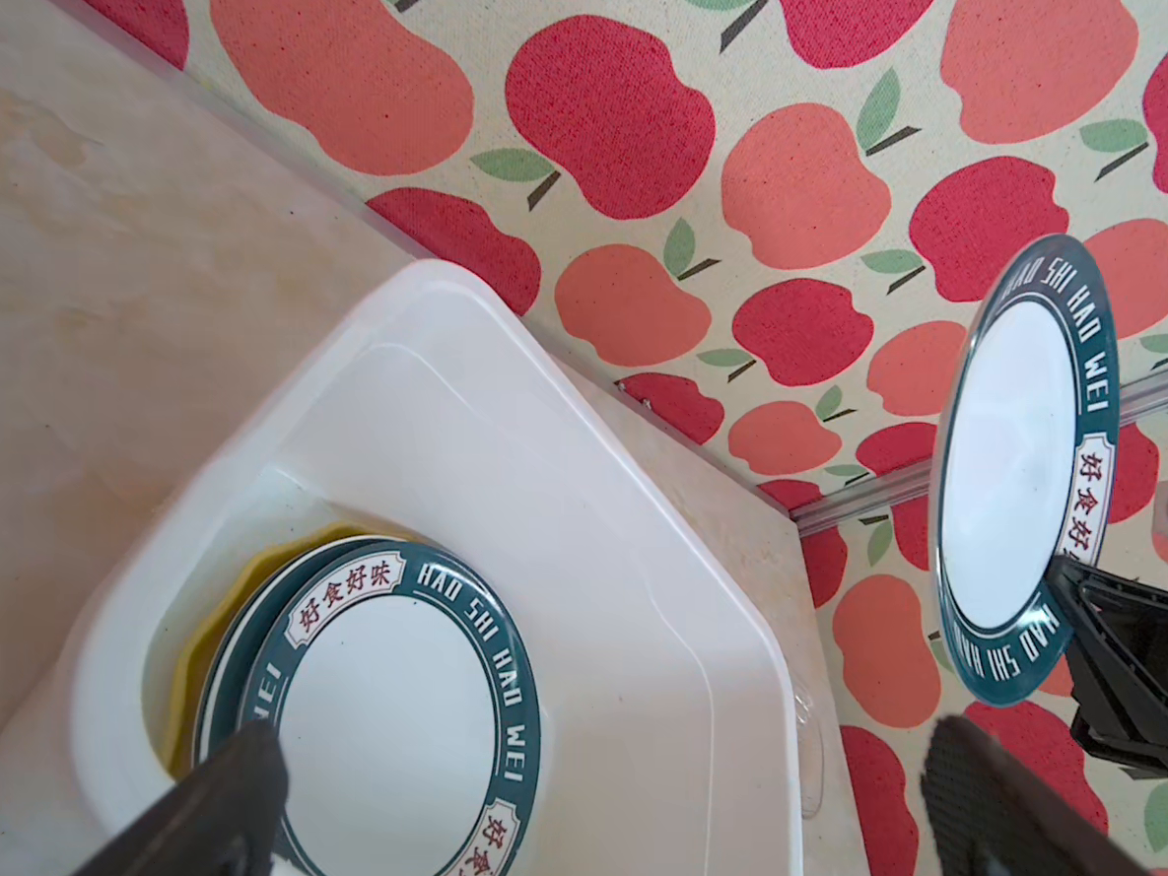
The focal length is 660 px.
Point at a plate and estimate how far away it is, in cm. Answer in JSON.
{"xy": [1027, 453], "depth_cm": 32.3}
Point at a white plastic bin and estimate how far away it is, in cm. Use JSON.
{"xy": [429, 425], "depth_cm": 35.8}
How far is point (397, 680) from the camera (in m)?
0.356
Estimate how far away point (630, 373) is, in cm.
77.5
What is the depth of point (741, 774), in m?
0.376
